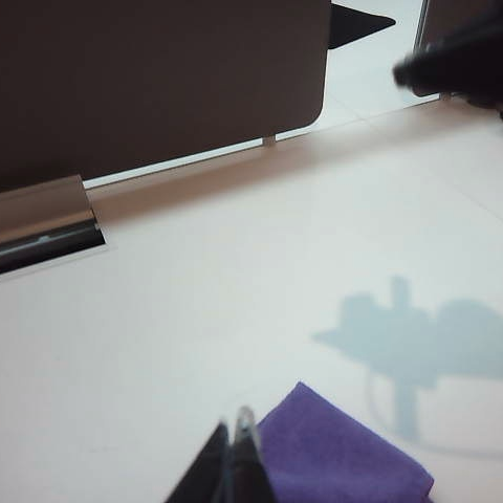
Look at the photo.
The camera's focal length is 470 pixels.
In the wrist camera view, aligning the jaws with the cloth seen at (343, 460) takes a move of 0.062 metres to the right and 0.271 metres down.
